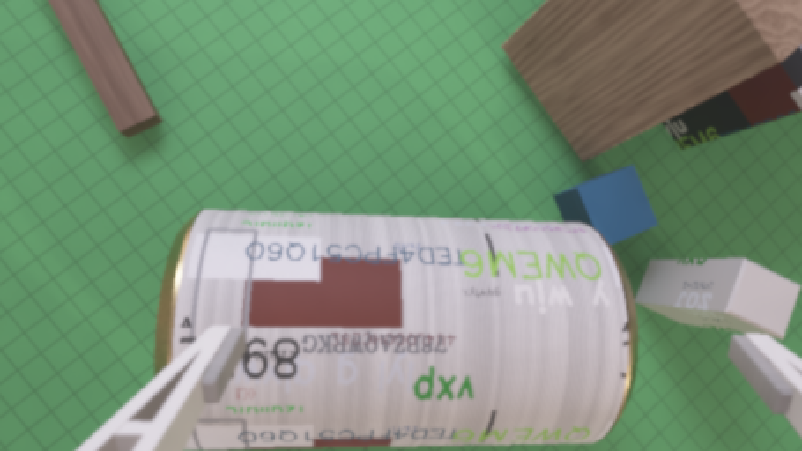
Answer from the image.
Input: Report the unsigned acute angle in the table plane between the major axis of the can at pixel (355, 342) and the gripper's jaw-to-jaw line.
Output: 1°
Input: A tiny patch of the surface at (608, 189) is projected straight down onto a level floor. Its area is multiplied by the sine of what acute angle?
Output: 90°
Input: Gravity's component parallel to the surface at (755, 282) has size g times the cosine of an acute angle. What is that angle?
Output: 90°
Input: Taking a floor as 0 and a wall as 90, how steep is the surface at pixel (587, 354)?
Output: 5°
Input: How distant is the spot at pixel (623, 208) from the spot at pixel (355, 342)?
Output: 4 in
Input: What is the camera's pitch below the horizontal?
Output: 82°
